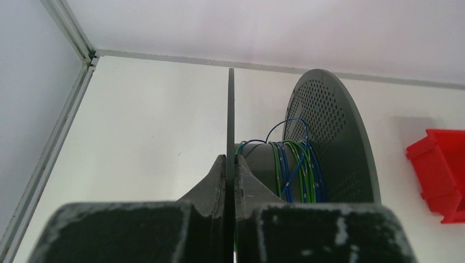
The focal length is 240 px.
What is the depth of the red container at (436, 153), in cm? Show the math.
True size ≈ 16.6 cm
Opposite edges: (435, 129), (435, 211)
Apparent size = 211 - 129 = 82 px
Depth = focal length * true size / apparent size = 240 * 16.6 / 82 = 48.6 cm
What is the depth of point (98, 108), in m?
0.530
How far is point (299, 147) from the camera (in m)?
0.173
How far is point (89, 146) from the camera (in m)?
0.486
